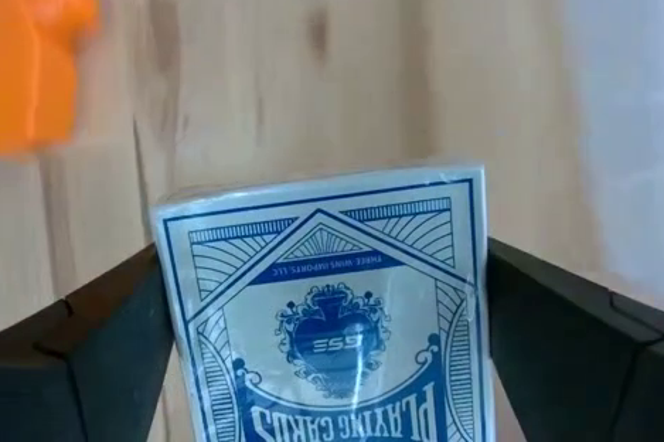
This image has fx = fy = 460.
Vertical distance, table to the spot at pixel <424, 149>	0 in
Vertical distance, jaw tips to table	4 in
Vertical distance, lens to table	8 in
